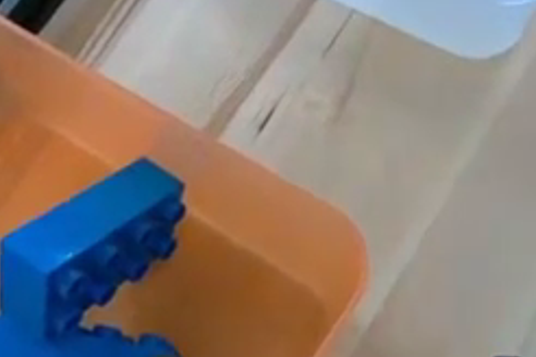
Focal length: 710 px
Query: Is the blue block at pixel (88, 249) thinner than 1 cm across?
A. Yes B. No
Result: B. No
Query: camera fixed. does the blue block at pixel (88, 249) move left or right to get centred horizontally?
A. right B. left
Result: A. right
